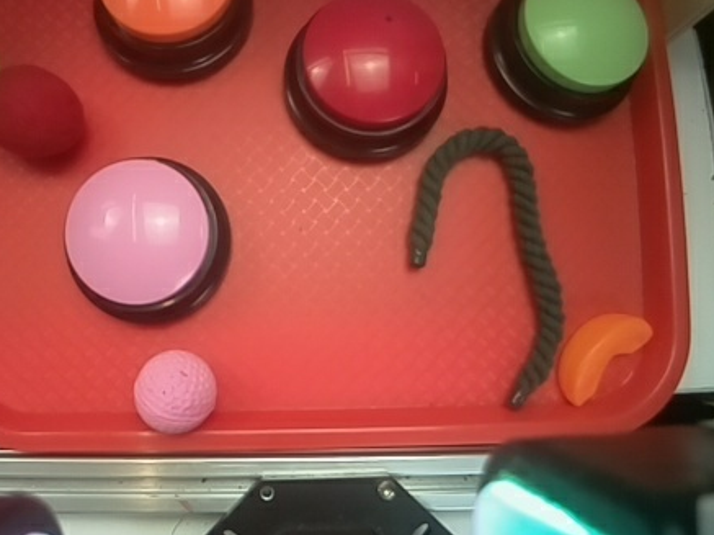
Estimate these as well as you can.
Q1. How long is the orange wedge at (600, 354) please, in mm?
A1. That's around 58 millimeters.

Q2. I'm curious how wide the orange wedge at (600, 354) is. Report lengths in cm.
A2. Just about 2.5 centimeters.

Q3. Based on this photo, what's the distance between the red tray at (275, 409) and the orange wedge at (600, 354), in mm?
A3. Around 180 millimeters.

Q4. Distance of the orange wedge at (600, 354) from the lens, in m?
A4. I'd say 0.288 meters.

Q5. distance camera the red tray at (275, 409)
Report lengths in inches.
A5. That's 11.6 inches.

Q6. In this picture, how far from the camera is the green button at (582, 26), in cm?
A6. I'd say 26.7 centimeters.

